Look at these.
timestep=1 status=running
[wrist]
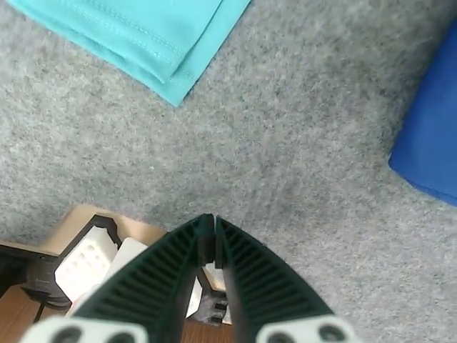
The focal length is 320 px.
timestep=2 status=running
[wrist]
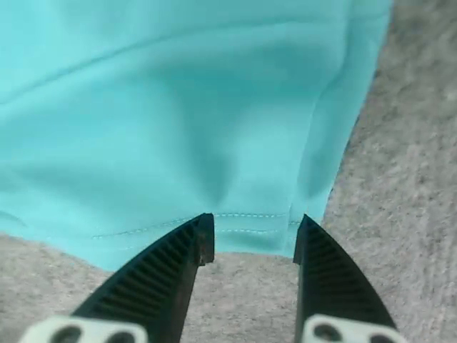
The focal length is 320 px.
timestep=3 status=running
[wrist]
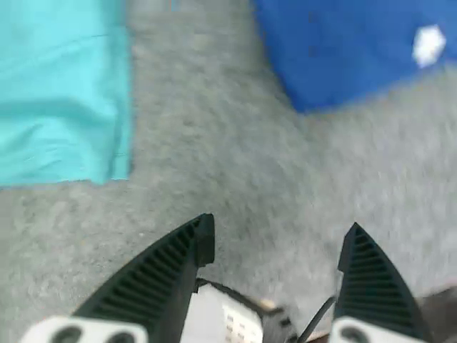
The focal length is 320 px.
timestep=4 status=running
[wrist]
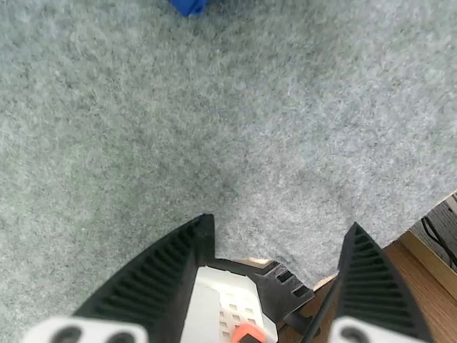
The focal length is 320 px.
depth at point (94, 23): 167 mm
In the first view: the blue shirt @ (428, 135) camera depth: 162 mm
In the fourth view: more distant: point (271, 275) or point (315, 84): Point (271, 275)
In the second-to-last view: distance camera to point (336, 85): 195 mm
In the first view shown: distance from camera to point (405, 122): 174 mm
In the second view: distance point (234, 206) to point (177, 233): 32 mm
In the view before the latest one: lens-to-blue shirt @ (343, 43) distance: 191 mm
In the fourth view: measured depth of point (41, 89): 179 mm
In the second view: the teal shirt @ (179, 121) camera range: 115 mm
